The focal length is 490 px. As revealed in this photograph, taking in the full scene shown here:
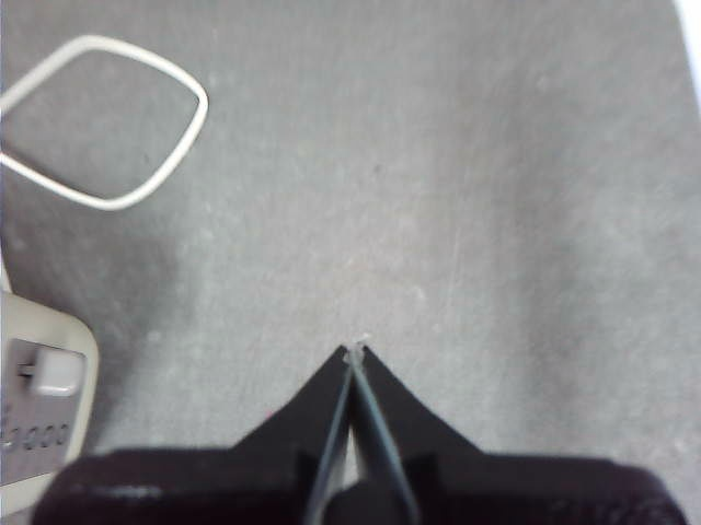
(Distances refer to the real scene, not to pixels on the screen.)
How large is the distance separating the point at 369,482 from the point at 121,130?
473 millimetres

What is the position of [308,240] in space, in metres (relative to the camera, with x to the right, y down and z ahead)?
(-0.049, -0.020, 0.470)

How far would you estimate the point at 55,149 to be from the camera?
46.3 centimetres

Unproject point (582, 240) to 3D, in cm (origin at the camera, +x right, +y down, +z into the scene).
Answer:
(22.5, -2.1, 50.1)

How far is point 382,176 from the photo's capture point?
0.495 metres

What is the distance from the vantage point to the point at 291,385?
1.429 ft

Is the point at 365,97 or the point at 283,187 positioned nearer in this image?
the point at 283,187

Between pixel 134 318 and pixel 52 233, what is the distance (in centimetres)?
10.8

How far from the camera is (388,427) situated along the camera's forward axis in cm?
8.8

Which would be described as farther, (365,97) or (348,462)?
(365,97)

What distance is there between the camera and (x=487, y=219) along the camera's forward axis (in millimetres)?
495

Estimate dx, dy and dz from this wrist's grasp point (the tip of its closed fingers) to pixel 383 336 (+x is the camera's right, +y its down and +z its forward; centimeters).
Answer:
(2.2, 4.0, 33.2)

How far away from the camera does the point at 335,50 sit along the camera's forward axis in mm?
524

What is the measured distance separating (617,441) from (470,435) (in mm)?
139

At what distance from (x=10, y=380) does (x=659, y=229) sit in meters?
0.567

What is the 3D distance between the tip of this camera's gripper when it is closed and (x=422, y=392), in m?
0.340

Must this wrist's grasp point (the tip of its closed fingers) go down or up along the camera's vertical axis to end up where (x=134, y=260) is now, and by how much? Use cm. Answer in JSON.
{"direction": "up", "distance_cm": 3.0}

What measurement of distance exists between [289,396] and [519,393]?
0.210 meters

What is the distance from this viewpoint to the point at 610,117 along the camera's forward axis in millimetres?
540

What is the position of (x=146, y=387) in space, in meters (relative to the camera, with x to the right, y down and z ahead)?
(-0.181, 0.108, 0.421)

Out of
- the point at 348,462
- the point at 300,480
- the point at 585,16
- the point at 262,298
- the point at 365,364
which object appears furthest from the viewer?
the point at 585,16

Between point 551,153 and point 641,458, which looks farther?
point 551,153

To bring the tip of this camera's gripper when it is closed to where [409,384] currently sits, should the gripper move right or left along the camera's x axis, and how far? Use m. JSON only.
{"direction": "right", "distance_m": 0.044}

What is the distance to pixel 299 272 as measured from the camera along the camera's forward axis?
0.461m

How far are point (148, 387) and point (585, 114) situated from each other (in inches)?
20.26

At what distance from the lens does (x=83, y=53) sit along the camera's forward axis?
19.30 inches

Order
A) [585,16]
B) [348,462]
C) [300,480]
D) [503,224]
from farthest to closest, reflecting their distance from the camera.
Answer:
[585,16] > [503,224] > [348,462] > [300,480]
